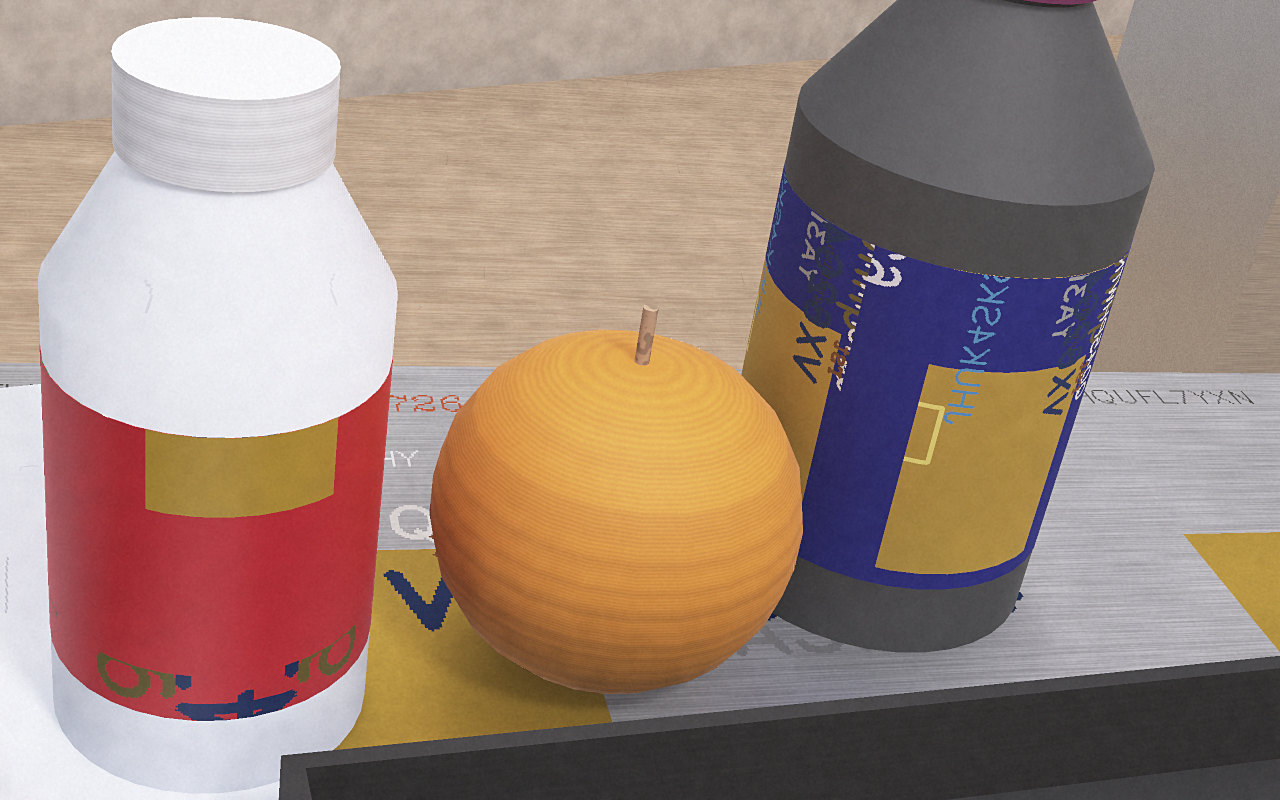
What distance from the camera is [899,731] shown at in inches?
10.80

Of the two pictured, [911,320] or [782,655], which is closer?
[911,320]

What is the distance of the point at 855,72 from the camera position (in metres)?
0.292

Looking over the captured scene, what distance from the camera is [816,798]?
0.909 feet

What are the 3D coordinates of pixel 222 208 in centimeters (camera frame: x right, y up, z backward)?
(-5.5, 2.5, -22.8)

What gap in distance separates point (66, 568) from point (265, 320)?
55 mm

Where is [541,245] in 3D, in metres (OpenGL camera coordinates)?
(-0.146, 0.229, -2.559)

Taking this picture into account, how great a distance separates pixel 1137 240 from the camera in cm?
169.2

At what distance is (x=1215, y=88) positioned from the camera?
156.8cm

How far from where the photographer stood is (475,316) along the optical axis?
234.3 cm

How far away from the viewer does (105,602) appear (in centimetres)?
25.2

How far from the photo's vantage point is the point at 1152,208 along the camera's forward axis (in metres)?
1.666

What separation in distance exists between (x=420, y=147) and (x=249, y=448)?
261.5 cm

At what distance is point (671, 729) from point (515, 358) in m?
0.071

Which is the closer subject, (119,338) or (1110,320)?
(119,338)

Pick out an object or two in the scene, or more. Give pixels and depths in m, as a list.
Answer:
- bottle (214,416): 0.233 m

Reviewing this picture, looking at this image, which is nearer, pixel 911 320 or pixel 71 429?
pixel 71 429

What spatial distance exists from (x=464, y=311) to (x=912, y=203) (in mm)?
2091
